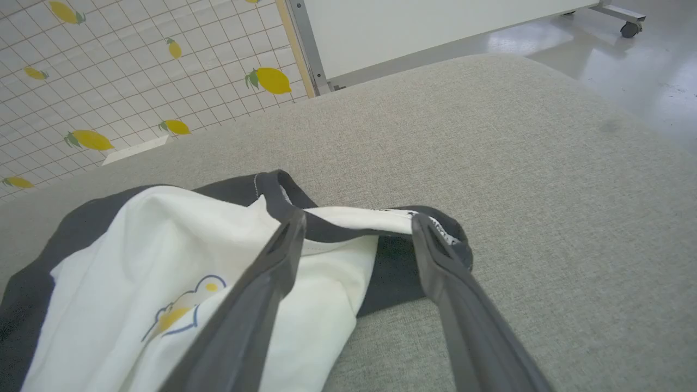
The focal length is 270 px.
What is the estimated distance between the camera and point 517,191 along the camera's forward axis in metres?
0.19

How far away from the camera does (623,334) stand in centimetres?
12.8

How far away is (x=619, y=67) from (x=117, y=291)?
1.35m

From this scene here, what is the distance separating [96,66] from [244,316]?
3.078 ft

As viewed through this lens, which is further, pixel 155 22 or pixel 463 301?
pixel 155 22

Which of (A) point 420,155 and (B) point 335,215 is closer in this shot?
(B) point 335,215

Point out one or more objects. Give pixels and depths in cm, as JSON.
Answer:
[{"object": "lemon-patterned tiled wall", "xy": [108, 82], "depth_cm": 69.5}, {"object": "white wheeled panel", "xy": [435, 22], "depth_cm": 92.3}, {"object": "black collar", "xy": [327, 232], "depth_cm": 14.2}]

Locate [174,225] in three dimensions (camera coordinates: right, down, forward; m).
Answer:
(-0.108, 0.018, 0.166)

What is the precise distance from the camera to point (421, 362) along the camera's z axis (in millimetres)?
133

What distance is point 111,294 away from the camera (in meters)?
0.15

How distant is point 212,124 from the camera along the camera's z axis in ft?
2.75

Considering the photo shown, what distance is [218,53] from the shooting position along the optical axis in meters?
0.70

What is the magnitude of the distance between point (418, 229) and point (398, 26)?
1019 mm

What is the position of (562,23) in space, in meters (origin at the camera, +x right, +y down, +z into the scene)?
(0.929, -0.748, 1.111)

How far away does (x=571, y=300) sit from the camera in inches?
5.62

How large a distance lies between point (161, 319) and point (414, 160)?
203 mm

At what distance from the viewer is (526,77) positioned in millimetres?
299
